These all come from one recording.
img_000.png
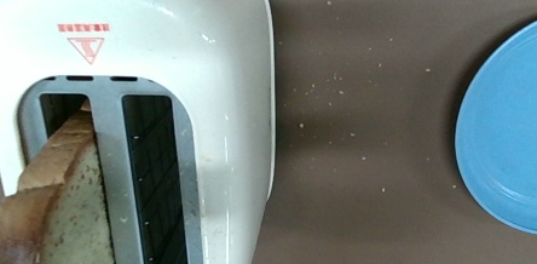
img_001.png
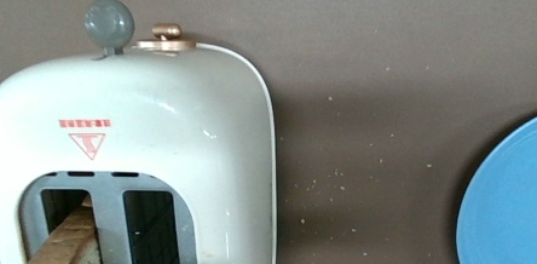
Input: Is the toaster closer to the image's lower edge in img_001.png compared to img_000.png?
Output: yes
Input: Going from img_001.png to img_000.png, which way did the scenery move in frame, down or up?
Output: up
